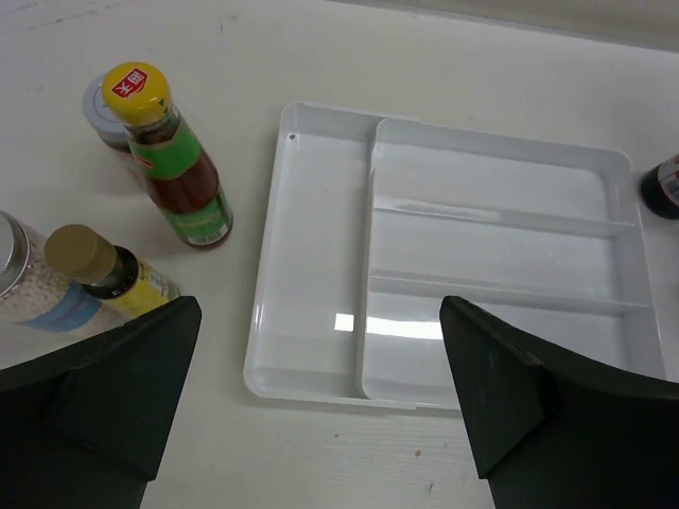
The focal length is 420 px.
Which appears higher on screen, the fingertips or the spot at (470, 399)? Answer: the fingertips
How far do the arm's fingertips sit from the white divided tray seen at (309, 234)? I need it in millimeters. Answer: 251 millimeters
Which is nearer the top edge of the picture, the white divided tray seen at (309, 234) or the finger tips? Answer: the white divided tray seen at (309, 234)
